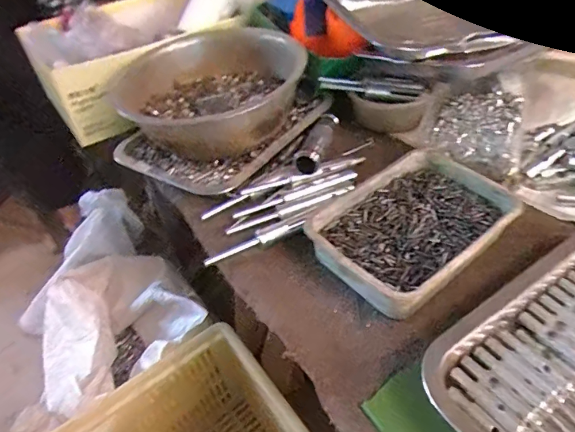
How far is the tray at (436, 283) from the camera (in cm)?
40.7
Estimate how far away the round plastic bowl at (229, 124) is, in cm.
52.0
